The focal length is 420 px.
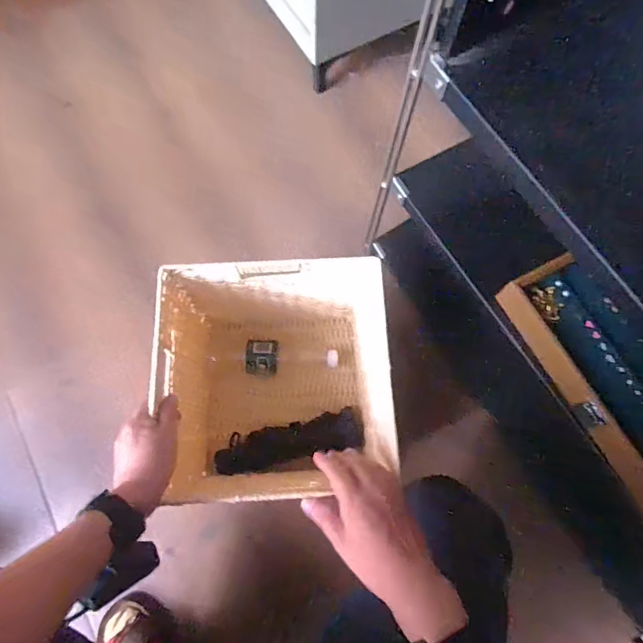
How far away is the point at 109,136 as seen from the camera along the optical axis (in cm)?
101.8

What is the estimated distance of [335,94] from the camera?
100.2 centimetres

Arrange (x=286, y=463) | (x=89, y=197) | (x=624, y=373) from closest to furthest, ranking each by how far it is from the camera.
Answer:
(x=624, y=373) → (x=286, y=463) → (x=89, y=197)

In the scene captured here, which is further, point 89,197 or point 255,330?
point 89,197

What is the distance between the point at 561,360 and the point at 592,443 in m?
0.105

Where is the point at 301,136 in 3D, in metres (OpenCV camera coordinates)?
(-0.049, -0.461, 1.038)

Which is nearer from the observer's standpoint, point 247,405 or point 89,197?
point 247,405

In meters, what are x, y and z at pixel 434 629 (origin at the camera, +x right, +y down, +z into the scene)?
(0.091, 0.250, 0.339)

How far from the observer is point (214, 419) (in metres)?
0.727

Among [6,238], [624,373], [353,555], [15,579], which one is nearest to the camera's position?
[15,579]

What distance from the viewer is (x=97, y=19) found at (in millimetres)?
1030

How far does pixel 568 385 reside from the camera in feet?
1.666

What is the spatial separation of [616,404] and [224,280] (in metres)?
0.535

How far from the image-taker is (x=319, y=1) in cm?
79.3

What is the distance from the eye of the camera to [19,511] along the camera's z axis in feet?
2.707

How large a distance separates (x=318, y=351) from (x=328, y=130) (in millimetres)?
563

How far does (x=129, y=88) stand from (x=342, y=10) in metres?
0.553

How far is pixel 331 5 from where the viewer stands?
0.809m

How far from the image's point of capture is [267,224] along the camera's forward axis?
107.9cm

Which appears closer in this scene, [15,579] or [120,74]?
[15,579]

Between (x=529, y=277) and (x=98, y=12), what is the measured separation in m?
1.190

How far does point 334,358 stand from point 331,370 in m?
0.035

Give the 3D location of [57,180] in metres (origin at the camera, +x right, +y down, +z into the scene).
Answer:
(-0.603, -0.322, 0.955)
